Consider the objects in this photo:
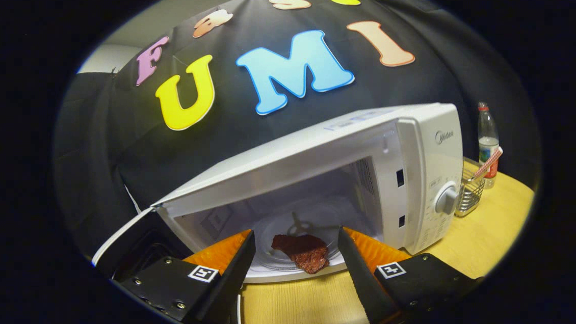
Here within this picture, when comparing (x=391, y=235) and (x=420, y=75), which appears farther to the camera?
(x=420, y=75)

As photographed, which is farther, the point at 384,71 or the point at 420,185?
the point at 384,71

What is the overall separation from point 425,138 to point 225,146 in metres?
0.56

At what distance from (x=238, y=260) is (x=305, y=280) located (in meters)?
0.19

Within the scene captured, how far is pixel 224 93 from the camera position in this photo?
0.52m

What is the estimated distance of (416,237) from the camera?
134 mm

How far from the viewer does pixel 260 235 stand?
0.31m

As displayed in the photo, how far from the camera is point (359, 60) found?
0.43 meters

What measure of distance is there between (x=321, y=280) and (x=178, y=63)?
0.96 meters

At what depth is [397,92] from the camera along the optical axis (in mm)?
424

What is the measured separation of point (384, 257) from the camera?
0.262 ft

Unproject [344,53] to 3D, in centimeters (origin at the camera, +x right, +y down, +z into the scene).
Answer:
(18.5, -42.9, 43.2)

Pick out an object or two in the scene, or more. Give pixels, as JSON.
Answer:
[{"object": "wooden table", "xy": [474, 241]}, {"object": "glass turntable", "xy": [276, 262]}, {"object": "open microwave", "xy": [373, 181]}]

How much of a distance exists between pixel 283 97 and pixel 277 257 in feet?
1.65

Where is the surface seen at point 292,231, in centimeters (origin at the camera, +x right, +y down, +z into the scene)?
(0.8, 14.9, 29.0)

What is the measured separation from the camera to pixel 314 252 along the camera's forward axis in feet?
0.65

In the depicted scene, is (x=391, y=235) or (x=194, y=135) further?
(x=194, y=135)

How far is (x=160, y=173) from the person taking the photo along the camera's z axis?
557 mm
